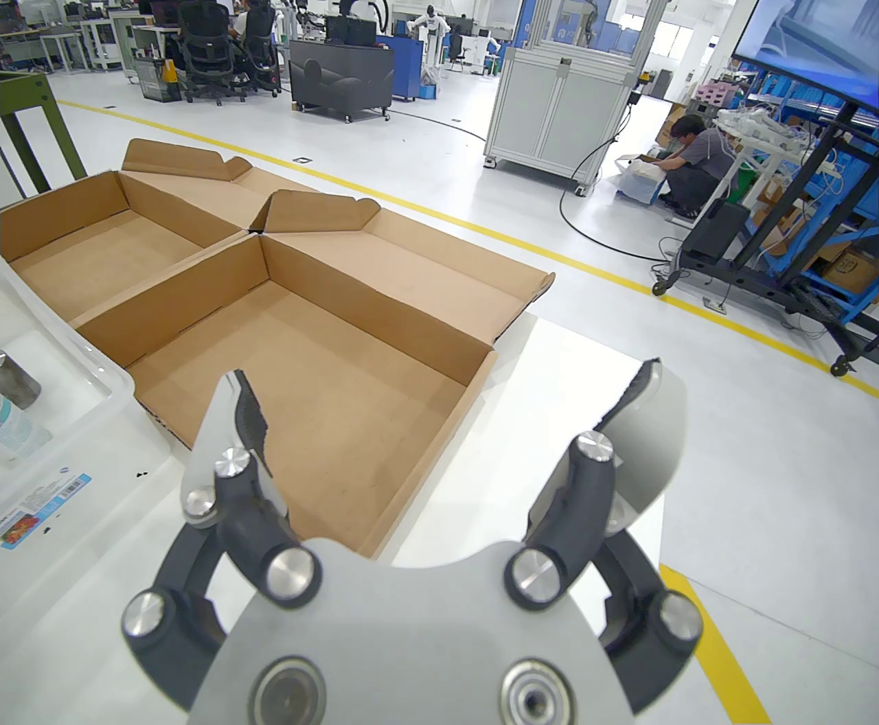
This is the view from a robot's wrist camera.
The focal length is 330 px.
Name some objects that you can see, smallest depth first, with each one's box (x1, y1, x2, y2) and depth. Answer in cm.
1. open cardboard box: [79, 191, 553, 555], 40.2 cm
2. open cardboard box: [0, 172, 247, 327], 44.9 cm
3. open cardboard box: [122, 139, 314, 229], 58.2 cm
4. black rolling stand: [288, 41, 394, 123], 297.1 cm
5. black office chair: [178, 0, 247, 106], 305.4 cm
6. black office chair: [233, 0, 281, 97], 357.0 cm
7. blue cabinet: [376, 36, 423, 100], 378.5 cm
8. black monitor: [446, 16, 474, 36], 520.7 cm
9. black office chair: [449, 31, 466, 73], 544.6 cm

